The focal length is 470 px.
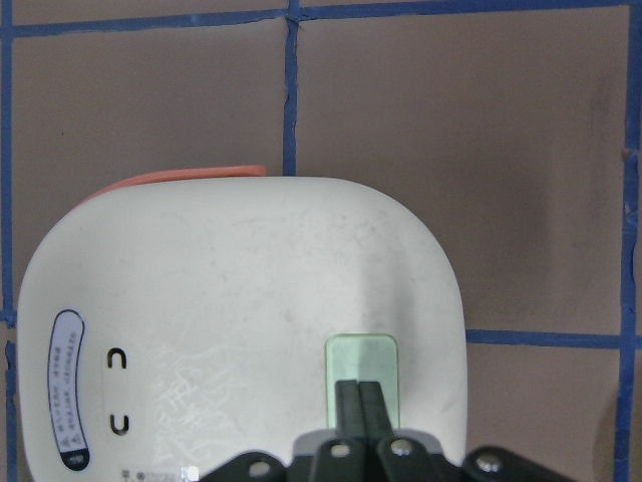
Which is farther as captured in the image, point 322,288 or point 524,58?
point 524,58

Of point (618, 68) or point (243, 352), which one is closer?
point (243, 352)

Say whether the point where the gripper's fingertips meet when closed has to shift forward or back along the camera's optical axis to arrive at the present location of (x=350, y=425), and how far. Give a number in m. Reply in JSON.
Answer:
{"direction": "back", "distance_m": 0.031}

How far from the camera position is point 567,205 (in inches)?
13.11

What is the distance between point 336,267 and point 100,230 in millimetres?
94

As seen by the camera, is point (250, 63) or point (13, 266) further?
point (13, 266)

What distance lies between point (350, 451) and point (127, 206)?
0.127 m

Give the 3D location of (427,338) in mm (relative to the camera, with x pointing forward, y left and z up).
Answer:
(168, -38, -35)

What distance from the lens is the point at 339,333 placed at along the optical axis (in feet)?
0.553

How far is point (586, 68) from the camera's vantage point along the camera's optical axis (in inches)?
12.92

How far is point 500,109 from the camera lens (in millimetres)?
338

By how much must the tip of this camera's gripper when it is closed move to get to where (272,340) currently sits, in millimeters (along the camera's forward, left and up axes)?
(11, 30, 21)

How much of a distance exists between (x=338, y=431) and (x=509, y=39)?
1.028 feet

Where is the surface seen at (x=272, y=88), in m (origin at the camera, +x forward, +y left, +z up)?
(0.361, 0.039, 0.118)

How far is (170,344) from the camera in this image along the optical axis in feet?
0.577

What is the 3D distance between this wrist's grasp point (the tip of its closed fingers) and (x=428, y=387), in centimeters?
2.8

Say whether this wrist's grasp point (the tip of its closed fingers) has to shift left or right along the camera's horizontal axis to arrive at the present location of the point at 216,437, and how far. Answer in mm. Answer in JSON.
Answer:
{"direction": "left", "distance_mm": 52}

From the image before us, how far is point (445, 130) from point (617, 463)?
27.1 centimetres

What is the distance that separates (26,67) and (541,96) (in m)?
0.413

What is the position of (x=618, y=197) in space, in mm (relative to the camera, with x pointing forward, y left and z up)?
(328, -208, 31)

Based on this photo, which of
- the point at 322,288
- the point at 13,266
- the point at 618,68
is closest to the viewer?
the point at 322,288

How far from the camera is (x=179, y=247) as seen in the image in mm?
176

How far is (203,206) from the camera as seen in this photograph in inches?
7.01

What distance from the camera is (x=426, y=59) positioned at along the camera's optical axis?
344 millimetres

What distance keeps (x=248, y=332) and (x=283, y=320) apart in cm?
1.4

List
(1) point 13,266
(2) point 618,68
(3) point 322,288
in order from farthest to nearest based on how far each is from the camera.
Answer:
1. (1) point 13,266
2. (2) point 618,68
3. (3) point 322,288

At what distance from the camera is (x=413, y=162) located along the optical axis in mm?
348
